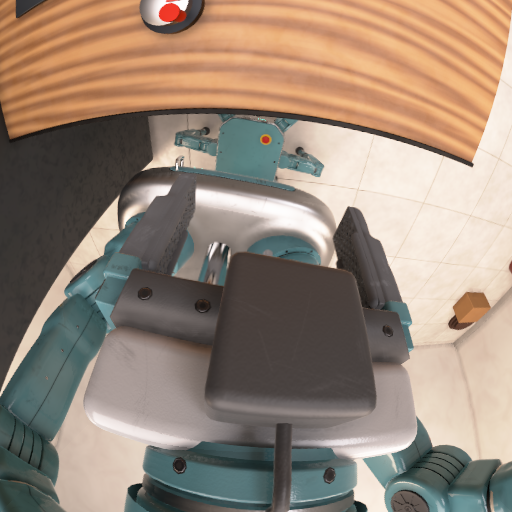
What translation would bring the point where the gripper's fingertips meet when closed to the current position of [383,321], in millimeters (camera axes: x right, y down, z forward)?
(35, 54, -79)

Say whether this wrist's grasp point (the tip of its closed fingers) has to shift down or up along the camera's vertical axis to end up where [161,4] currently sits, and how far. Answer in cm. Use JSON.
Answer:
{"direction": "up", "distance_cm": 31.4}

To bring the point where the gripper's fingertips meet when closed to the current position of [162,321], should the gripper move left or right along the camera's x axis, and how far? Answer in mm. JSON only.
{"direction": "left", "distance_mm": 34}

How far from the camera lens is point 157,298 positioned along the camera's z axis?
68 mm

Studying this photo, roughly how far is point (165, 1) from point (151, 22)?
3.9cm

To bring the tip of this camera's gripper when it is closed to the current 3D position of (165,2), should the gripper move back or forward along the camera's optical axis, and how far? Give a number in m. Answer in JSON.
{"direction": "forward", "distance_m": 0.042}

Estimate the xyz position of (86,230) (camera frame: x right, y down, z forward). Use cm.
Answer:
(-65.1, -9.8, 80.3)

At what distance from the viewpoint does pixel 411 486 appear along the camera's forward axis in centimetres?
14.7

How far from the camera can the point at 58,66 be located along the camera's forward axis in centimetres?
27.3

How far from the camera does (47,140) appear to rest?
50.9cm

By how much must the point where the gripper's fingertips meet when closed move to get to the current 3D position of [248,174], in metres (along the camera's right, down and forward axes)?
(-0.043, -0.341, 0.942)

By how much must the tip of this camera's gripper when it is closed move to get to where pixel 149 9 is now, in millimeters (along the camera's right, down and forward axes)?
(-157, -313, 47)

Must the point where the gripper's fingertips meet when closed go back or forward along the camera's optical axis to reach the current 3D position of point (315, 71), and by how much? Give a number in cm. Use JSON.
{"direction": "forward", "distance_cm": 15.0}

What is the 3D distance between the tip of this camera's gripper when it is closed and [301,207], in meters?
0.305

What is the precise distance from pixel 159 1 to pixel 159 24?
38 mm

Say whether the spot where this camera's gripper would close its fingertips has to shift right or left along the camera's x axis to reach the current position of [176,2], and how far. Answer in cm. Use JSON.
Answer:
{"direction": "left", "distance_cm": 11.7}

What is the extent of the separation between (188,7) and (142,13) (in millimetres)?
68

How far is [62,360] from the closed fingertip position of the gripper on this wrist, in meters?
0.307

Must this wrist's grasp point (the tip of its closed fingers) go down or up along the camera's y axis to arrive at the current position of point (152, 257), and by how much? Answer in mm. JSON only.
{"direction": "down", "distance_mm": 32}

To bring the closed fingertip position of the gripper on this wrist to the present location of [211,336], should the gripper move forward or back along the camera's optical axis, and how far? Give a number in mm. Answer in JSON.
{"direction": "back", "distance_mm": 92}
